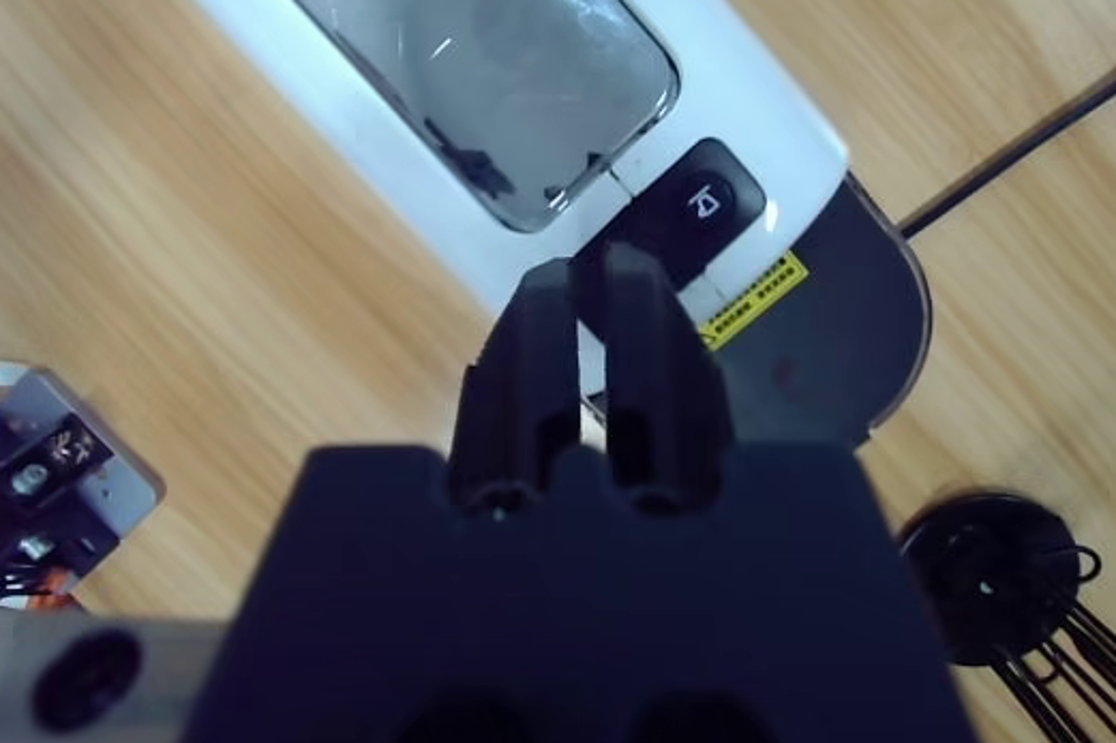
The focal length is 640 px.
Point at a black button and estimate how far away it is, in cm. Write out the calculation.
Position in the image: (705, 200)
Opposite edges: (630, 206), (694, 278)
Size in pixels = √((694 − 630)² + (278 − 206)²) = 96 px
Real size ≈ 2.0 cm
Depth = focal length × real size / size in pixels = 640 × 2.0 / 96 = 13.3 cm
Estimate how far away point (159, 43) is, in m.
0.349
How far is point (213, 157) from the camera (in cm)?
35.7
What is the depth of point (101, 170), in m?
0.361
